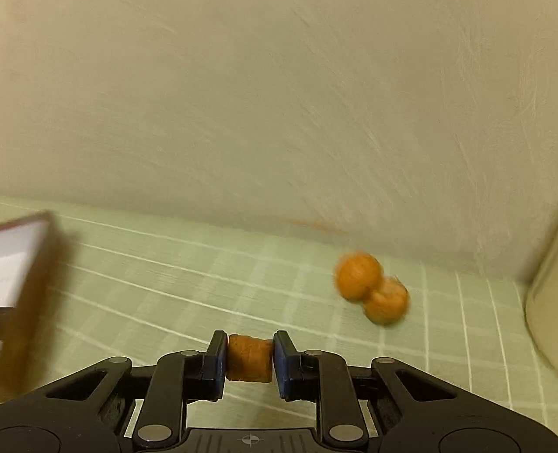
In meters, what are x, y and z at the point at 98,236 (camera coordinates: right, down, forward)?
(-0.203, 0.008, 0.331)

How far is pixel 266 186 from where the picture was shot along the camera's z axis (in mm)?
335

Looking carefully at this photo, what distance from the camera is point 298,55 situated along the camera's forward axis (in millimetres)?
257

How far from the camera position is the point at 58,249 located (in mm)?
303

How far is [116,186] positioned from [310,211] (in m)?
0.250

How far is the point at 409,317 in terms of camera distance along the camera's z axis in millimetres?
248

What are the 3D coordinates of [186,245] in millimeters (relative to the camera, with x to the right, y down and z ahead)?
(-92, 18, 320)

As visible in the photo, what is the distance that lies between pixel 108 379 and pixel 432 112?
0.949 ft

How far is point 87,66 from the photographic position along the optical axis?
0.301m

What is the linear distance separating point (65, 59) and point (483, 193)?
1.583 ft

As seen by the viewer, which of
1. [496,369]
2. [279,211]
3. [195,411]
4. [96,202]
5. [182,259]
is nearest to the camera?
[195,411]

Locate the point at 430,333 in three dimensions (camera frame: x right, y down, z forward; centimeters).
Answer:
(12.4, 8.2, 23.5)

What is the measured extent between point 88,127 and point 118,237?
0.154m

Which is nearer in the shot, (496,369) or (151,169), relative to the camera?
(496,369)

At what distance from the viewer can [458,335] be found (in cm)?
23.1

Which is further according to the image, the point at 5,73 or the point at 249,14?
the point at 5,73

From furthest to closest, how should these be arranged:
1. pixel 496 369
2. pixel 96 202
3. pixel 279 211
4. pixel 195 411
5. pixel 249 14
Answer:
pixel 96 202 > pixel 279 211 > pixel 249 14 > pixel 496 369 > pixel 195 411

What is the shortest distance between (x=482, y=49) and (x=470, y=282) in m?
0.219

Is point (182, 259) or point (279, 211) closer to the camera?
point (182, 259)

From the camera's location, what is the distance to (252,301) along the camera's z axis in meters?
0.262

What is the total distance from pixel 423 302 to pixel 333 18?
0.252m

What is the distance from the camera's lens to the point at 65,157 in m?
0.382

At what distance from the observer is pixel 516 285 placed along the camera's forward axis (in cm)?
27.9
